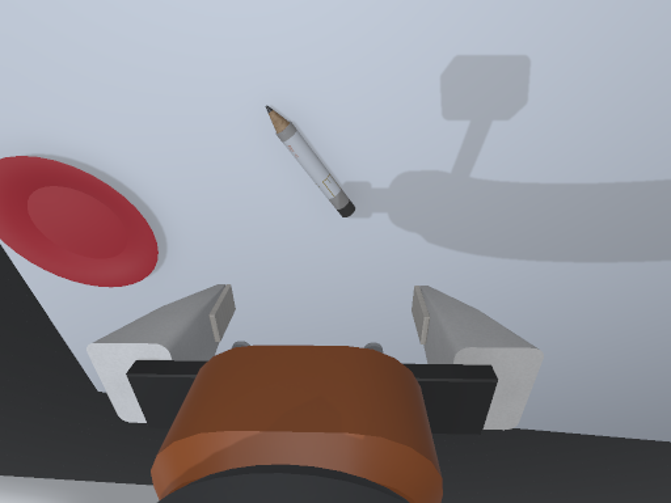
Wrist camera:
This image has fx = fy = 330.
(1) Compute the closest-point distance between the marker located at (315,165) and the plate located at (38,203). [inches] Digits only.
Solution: 7.0
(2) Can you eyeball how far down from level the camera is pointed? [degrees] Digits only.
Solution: 49
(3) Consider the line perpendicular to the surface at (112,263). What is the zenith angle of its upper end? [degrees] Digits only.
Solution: 21
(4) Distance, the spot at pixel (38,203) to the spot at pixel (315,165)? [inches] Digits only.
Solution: 12.4
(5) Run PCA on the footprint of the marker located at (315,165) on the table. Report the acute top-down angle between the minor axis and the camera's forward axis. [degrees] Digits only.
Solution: 56
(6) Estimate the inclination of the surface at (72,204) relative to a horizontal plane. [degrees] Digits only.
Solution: 0
